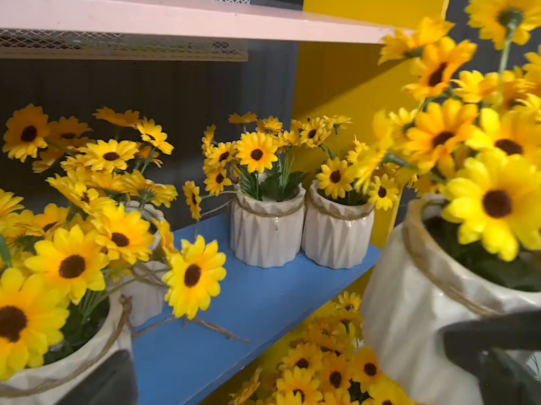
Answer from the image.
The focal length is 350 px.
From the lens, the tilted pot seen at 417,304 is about 15.5 cm away.
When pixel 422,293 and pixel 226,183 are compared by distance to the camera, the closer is pixel 422,293.
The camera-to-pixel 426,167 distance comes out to 14.5 cm.
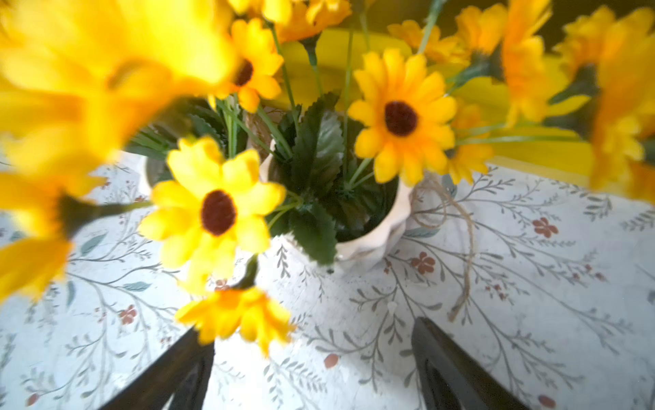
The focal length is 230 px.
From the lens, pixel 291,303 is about 18.1 cm away.
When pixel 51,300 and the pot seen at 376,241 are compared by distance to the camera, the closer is the pot seen at 376,241.
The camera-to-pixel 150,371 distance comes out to 6.7 cm.
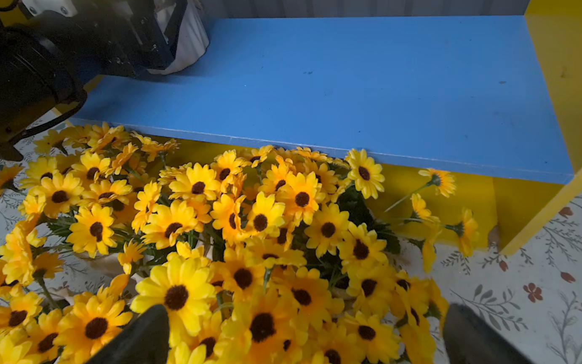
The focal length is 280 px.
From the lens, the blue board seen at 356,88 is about 27.4 cm away.
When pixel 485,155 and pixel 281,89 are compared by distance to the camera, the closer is pixel 485,155.
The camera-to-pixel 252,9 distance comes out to 54.0 cm.
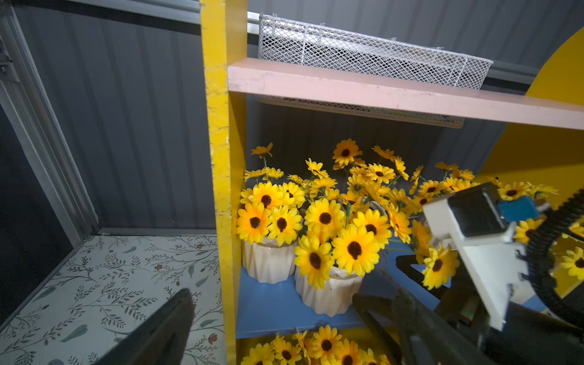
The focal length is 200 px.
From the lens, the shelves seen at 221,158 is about 13.6 cm away.
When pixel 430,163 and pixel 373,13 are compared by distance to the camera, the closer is pixel 373,13.
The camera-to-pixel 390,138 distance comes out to 52.2 cm.
